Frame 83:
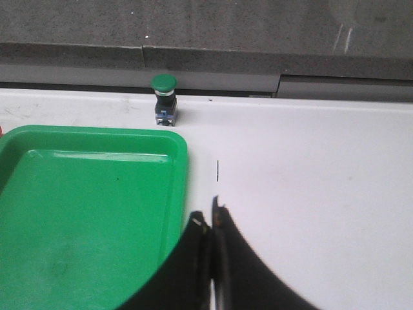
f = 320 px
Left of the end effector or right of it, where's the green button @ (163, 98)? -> I'm going with left.
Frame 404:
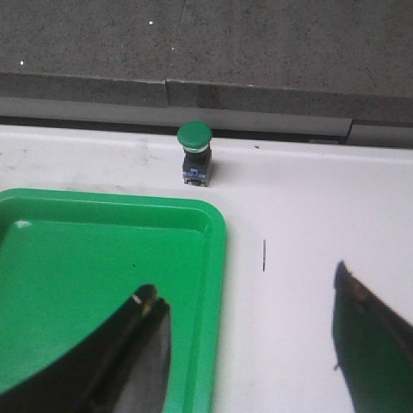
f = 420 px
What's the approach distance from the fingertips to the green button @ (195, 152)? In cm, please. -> Roughly 35.4 cm.
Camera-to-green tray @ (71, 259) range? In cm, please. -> About 44.8 cm from the camera.
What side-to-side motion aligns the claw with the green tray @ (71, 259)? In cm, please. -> I'd say 18.2 cm to the left.
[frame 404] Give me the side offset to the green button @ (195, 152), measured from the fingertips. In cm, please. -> Roughly 5.4 cm to the left.
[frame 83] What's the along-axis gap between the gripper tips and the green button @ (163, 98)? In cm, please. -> That'd be 37.2 cm.
